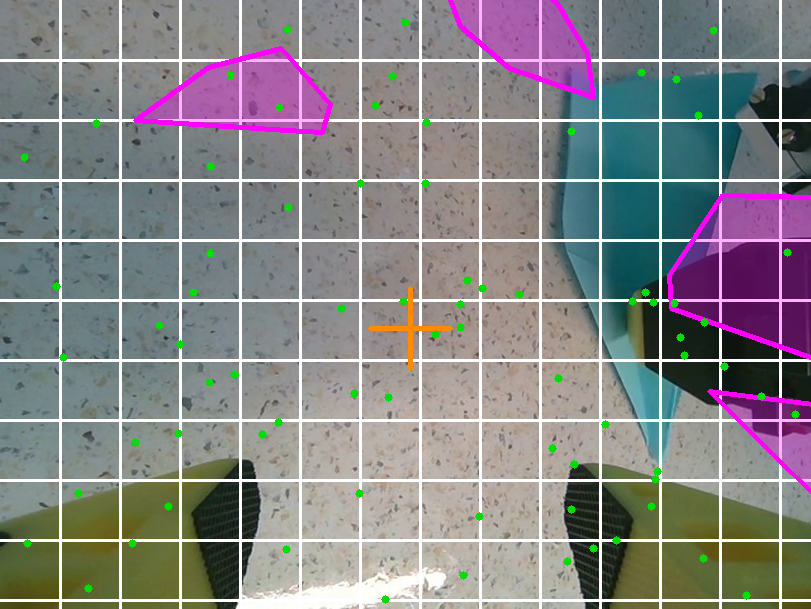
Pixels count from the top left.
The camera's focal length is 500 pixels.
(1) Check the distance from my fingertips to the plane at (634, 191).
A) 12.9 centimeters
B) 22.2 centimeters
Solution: B
